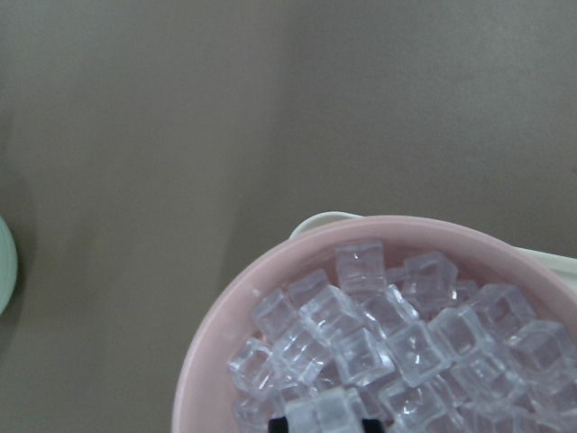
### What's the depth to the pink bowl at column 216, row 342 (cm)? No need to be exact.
22

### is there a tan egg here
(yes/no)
no

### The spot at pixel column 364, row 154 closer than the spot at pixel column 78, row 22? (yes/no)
yes

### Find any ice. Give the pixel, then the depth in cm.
column 325, row 411, 16 centimetres

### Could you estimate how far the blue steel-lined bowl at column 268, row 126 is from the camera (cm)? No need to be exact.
not in view

